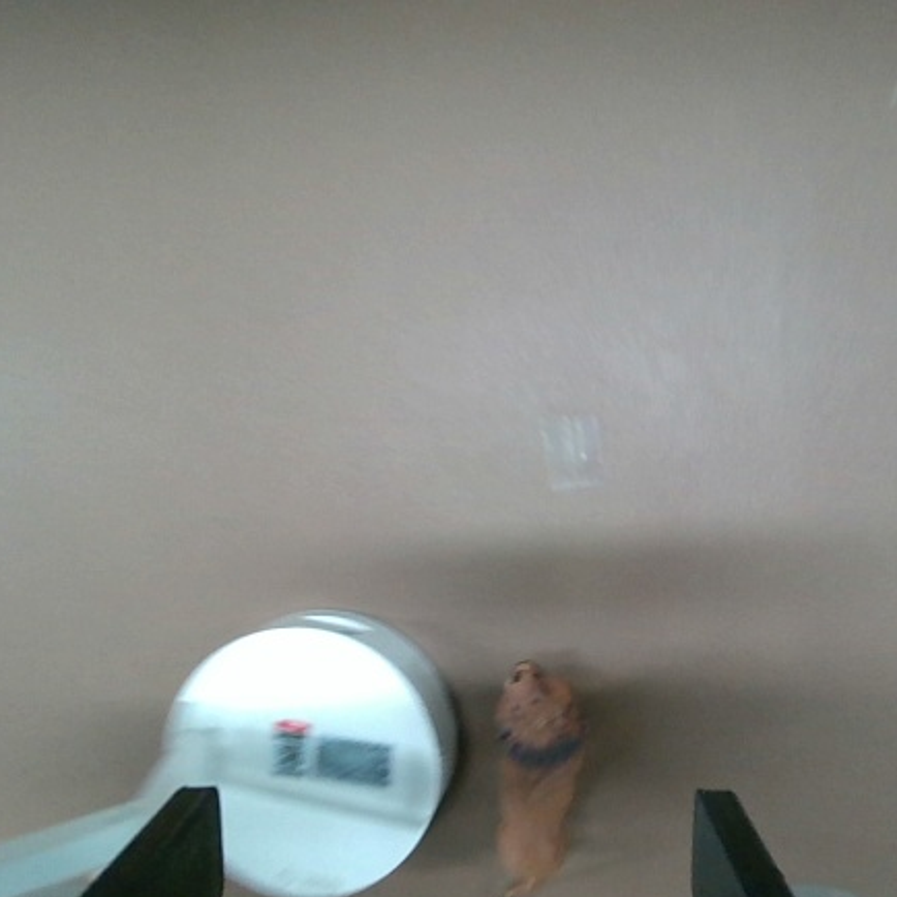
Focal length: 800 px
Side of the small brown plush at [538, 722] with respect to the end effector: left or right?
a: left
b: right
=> b
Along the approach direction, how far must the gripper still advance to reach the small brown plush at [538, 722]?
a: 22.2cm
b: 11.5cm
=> b
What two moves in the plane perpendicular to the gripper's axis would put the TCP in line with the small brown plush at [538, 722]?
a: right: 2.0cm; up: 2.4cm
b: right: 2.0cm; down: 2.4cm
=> b
